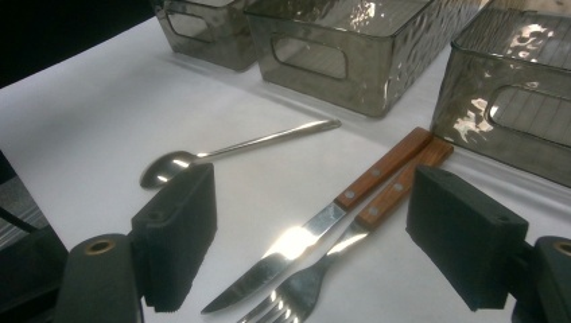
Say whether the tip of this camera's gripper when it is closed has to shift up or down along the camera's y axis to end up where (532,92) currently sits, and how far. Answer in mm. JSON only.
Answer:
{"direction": "up", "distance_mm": 46}

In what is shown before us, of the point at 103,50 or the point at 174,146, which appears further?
the point at 103,50

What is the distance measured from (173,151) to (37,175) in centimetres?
13.8

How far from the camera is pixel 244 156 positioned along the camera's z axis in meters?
0.256

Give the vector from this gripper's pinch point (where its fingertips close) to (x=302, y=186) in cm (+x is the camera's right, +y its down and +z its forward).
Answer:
(0.4, 1.2, 11.2)

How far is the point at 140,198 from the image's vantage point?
0.793 ft

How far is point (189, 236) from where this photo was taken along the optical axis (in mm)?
75

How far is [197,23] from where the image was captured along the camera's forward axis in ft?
1.119

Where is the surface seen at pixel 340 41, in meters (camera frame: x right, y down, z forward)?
(0.043, -0.094, 0.227)

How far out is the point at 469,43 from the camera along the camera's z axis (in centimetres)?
20.8

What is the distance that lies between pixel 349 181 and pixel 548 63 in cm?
23.5

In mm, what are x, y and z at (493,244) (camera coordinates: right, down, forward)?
(47, 19, 66)

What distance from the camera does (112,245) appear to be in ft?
0.208

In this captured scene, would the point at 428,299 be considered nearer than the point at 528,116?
Yes

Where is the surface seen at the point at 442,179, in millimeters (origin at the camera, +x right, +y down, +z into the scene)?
(46, 5, 85)

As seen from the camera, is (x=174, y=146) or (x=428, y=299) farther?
(x=174, y=146)

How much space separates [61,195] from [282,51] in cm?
24.0

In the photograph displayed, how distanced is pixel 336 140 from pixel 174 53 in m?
0.296

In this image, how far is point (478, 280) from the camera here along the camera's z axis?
7.0 centimetres

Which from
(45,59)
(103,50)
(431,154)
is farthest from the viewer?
(45,59)

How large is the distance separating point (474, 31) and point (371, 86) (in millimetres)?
78

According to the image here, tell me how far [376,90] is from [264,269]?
162 millimetres

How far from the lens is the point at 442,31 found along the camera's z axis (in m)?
0.286

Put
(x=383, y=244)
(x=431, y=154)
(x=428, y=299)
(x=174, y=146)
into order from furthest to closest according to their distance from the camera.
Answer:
(x=174, y=146)
(x=431, y=154)
(x=383, y=244)
(x=428, y=299)

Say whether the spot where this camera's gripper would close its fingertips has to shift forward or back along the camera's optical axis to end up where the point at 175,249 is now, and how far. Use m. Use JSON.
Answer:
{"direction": "back", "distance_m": 0.045}

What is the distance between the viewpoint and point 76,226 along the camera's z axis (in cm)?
23.2

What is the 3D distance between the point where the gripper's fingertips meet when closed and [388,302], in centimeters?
9.9
